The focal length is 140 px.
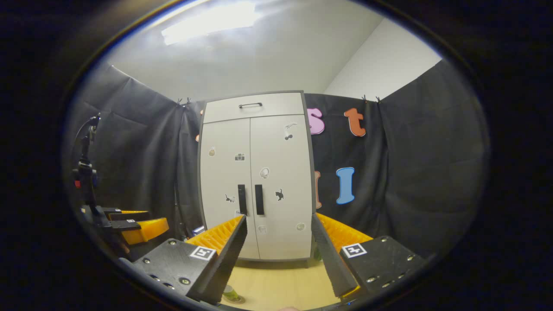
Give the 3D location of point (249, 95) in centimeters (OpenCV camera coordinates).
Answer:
(-14.6, -37.8, 65.0)

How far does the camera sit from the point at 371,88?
1.134 m

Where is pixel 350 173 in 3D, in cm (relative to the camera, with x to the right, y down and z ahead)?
(56.7, 12.9, 95.3)

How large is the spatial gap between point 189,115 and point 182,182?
2.083 ft

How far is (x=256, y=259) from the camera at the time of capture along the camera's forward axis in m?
0.494

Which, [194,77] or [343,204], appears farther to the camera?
[194,77]

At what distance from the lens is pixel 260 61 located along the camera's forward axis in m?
1.615

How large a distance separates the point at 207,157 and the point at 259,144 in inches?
9.94

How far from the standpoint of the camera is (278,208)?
0.543 meters

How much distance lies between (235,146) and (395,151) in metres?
1.242

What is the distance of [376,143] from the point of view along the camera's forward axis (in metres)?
0.975

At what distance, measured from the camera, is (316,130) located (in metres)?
0.961

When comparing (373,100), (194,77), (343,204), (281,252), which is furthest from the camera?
(194,77)

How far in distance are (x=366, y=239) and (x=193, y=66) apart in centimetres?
259.6

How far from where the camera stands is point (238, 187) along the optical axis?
55.8cm

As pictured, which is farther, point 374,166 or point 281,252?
point 374,166

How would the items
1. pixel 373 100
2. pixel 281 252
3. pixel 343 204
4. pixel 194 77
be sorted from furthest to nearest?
pixel 194 77, pixel 373 100, pixel 343 204, pixel 281 252

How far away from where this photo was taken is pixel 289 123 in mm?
608

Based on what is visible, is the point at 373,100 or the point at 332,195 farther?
the point at 373,100

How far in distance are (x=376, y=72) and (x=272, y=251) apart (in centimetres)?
204.8

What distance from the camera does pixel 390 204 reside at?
845 millimetres

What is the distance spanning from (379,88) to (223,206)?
1815mm

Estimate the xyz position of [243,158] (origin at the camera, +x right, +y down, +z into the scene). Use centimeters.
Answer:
(-14.5, -0.2, 58.2)
